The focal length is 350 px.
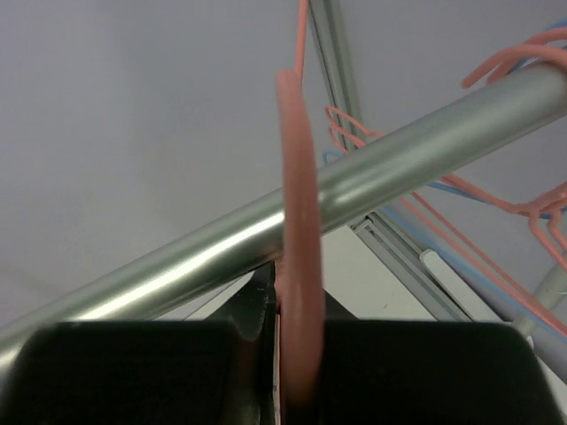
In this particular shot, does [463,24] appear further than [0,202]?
No

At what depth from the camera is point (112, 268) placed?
50.7 centimetres

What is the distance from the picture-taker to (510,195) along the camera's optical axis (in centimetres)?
34.4

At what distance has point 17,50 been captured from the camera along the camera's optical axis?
0.964 feet

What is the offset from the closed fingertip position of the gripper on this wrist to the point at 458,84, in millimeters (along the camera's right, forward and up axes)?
(159, 166, 140)

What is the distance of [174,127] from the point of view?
0.417 metres

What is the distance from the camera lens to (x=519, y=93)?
0.106 m

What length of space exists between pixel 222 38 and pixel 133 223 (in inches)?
10.56

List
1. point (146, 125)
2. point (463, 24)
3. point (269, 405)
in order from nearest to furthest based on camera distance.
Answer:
point (269, 405) < point (463, 24) < point (146, 125)

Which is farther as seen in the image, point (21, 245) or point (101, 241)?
point (101, 241)

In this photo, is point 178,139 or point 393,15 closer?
point 393,15

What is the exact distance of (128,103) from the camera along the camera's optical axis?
0.372 m

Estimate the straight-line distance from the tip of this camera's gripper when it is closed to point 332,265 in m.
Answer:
0.530

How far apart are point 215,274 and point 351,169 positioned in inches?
2.09

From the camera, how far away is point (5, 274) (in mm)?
420

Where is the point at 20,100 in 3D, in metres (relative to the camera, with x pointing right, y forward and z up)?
(-0.247, 0.318, 0.107)

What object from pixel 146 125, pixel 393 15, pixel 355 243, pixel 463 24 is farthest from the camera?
pixel 355 243

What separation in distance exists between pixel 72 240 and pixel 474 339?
0.502m

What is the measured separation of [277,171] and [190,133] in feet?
0.569

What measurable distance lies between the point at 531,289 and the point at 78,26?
0.560 metres

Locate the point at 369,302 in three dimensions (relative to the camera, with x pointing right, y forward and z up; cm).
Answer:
(14.5, 60.9, -15.1)

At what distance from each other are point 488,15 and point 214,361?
0.315m

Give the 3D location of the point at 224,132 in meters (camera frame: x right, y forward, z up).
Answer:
(-0.083, 0.462, 0.112)

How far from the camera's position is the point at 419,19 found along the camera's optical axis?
30.8 cm

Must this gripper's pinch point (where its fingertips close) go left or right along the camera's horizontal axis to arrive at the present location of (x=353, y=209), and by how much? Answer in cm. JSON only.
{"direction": "right", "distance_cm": 2.2}

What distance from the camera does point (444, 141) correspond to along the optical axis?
0.106 meters

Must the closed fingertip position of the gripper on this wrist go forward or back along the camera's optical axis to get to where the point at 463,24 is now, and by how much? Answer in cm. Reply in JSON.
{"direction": "forward", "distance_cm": 12.5}
